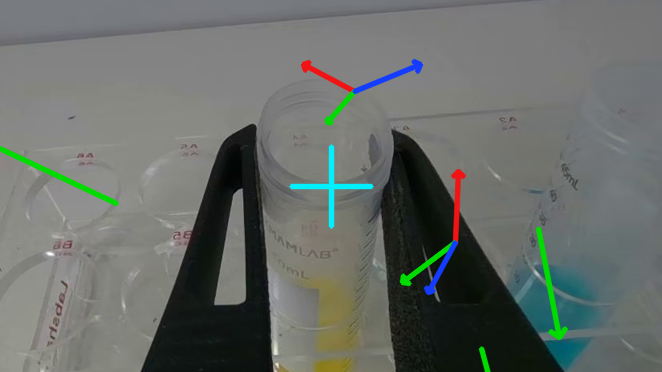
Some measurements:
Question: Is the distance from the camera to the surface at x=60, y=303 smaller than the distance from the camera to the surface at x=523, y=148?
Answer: Yes

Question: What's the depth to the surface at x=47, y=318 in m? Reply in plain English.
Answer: It's roughly 0.212 meters from the lens.

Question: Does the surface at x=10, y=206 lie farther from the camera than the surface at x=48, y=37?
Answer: No

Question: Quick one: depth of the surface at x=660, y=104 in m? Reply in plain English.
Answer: Roughly 0.115 meters.

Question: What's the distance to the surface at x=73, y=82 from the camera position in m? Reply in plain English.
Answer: Roughly 0.308 meters.

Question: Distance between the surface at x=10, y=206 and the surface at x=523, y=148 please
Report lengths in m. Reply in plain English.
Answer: roughly 0.264 meters

